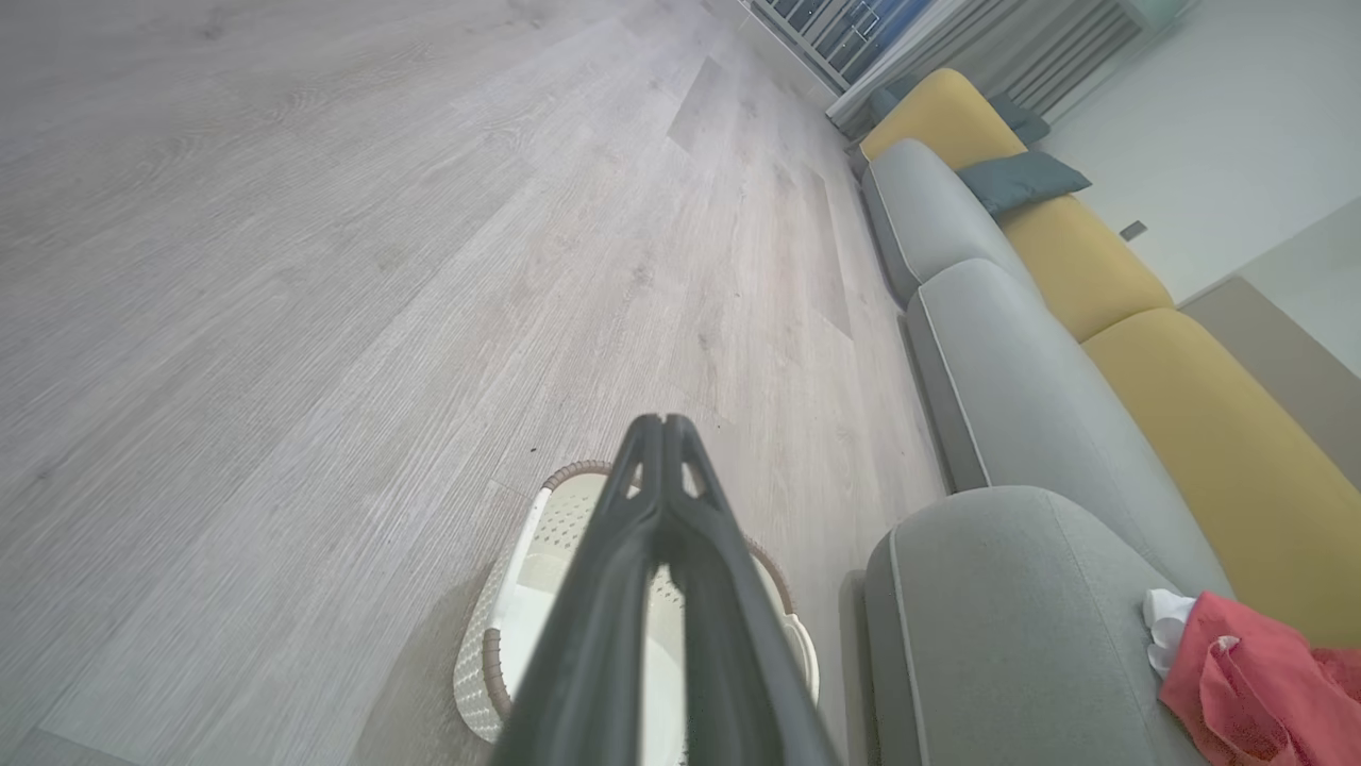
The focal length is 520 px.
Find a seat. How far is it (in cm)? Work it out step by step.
Position in the image: (1011, 628)
Endpoints: (864, 626), (1143, 626)
Apparent size = 1143 − 864 = 279 px
Physical size ≈ 33.2 cm
Distance from the camera = focal length × physical size ÷ apparent size = 520 × 33.2 ÷ 279 = 61.9 cm
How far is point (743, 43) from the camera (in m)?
3.258
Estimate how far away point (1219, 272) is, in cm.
203.0
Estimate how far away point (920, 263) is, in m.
1.953
